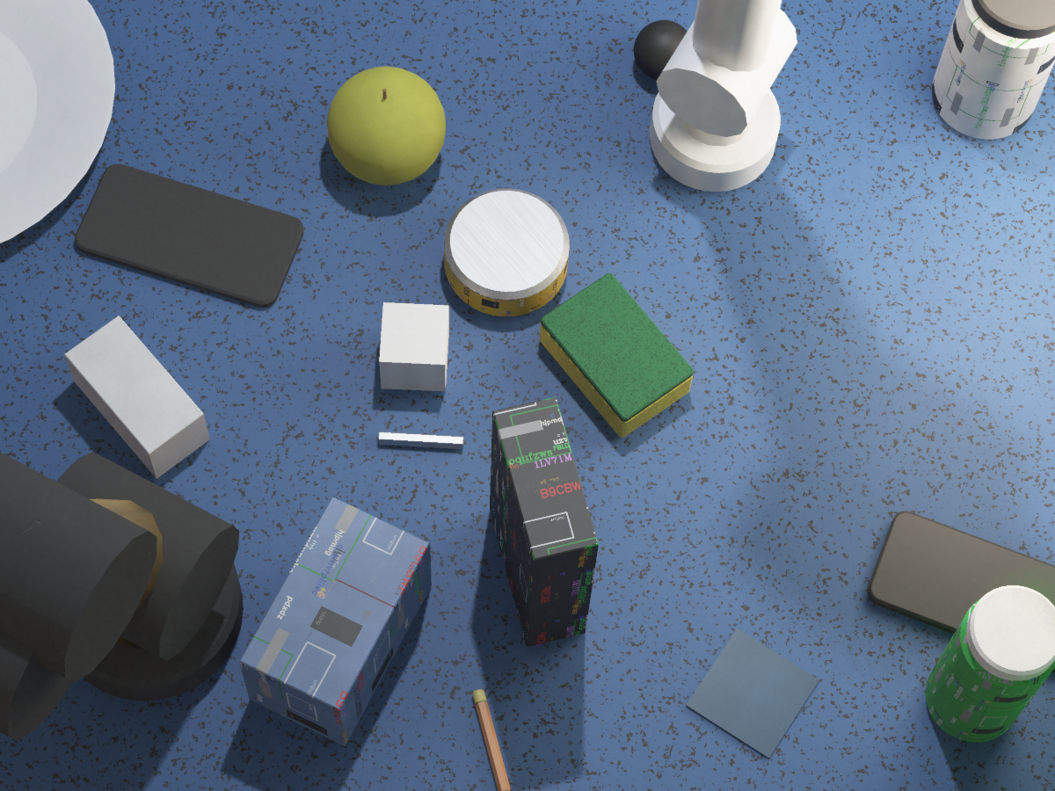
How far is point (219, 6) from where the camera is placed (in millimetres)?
1742

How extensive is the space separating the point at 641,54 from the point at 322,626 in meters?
0.490

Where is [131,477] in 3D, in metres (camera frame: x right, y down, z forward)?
(-0.238, 0.049, 1.450)

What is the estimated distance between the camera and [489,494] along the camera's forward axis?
5.230 feet

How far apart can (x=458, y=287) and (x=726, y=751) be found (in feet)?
1.187

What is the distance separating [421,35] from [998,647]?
2.063 ft

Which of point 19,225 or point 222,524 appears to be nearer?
point 222,524

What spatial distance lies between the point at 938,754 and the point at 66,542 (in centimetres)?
58.8

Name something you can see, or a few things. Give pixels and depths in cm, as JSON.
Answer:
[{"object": "cube", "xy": [414, 346], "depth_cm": 158.9}, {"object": "ball", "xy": [657, 46], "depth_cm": 169.1}]

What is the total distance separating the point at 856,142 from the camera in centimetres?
171.0

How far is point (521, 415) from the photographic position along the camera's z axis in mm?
1438

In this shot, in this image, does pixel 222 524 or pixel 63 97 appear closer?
pixel 222 524

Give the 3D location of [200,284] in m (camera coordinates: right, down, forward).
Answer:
(-0.222, -0.076, 1.643)

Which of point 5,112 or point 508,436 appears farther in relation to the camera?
point 5,112

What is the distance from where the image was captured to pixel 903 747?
153.2 centimetres

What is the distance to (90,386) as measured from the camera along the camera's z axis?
5.159 ft

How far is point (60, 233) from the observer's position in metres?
1.664

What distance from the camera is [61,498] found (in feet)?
4.220
